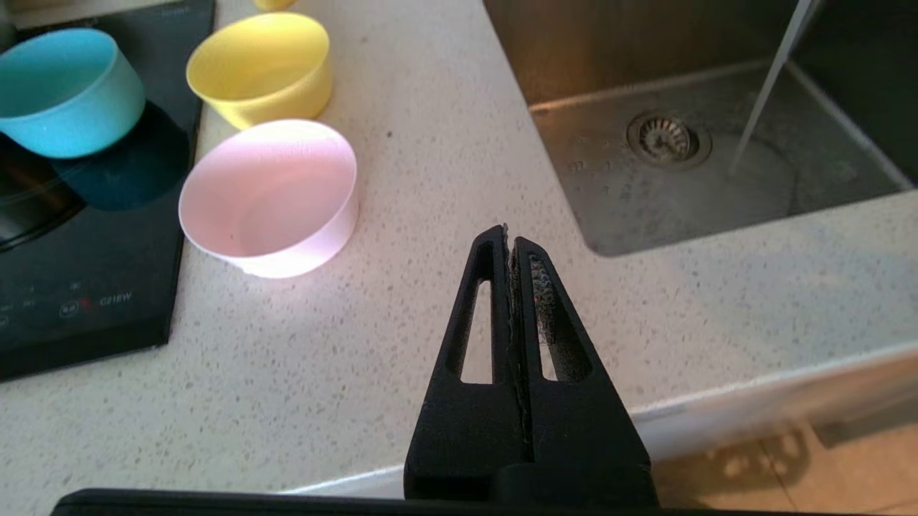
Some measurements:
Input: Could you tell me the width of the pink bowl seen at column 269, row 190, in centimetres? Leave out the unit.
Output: 12.1
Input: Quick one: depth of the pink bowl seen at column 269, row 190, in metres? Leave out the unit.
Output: 0.370
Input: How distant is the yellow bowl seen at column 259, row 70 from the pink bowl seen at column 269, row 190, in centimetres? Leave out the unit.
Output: 14.2
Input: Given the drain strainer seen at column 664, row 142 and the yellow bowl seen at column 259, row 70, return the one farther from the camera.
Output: drain strainer
